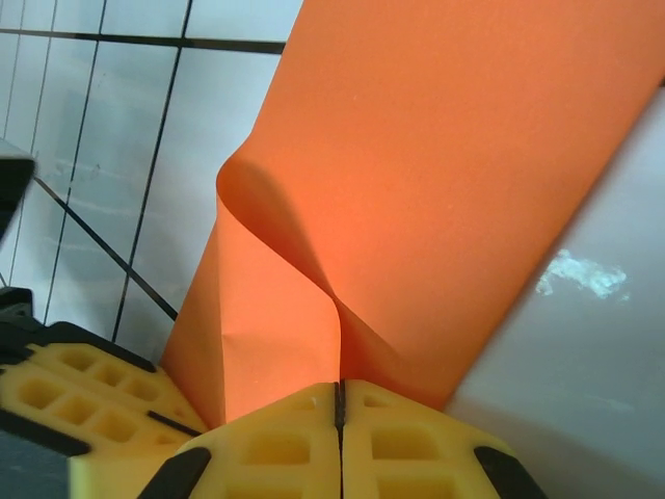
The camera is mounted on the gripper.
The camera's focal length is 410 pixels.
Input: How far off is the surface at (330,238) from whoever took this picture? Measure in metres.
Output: About 0.104 m.
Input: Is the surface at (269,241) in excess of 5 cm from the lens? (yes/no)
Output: yes
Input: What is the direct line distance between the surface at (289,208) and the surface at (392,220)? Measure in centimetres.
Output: Just about 3.3 cm.
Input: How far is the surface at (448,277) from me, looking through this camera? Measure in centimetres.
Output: Roughly 8.4 cm from the viewpoint.
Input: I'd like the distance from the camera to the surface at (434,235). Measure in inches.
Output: Around 3.4 in.
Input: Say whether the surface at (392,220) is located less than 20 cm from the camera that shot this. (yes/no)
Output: yes
